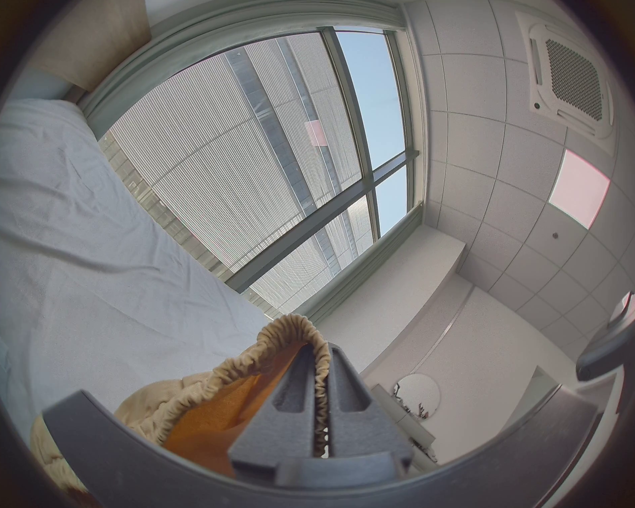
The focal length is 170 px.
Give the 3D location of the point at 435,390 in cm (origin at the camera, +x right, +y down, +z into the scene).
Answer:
(153.2, 176.9, 159.9)

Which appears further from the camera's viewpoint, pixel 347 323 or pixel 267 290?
pixel 347 323

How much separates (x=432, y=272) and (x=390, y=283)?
0.586 meters

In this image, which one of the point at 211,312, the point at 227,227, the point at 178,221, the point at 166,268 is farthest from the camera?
the point at 227,227

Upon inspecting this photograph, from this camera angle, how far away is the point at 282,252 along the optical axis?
1.380m

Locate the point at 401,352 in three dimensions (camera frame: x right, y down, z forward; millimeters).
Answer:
(1203, 1410, 2114)

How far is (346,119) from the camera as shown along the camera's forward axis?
4.139ft

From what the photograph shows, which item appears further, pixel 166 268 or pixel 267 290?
pixel 267 290

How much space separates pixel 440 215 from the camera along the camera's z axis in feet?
7.004

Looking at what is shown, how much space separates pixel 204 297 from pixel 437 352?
2811 millimetres

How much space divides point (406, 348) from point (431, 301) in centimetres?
76.5

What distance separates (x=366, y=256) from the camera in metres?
1.998

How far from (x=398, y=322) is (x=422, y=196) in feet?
5.810

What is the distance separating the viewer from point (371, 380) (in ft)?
6.603

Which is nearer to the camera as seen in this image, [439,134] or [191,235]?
[191,235]

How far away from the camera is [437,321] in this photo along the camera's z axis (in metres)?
2.183

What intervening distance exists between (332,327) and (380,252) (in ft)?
3.606

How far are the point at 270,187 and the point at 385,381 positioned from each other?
2689 mm

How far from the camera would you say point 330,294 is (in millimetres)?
1890

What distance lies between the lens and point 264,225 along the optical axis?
52.21 inches

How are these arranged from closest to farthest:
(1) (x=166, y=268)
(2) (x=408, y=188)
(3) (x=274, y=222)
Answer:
(1) (x=166, y=268) < (3) (x=274, y=222) < (2) (x=408, y=188)

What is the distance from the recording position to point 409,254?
2.288m

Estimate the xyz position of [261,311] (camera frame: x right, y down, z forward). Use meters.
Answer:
(-0.504, 0.522, 1.487)
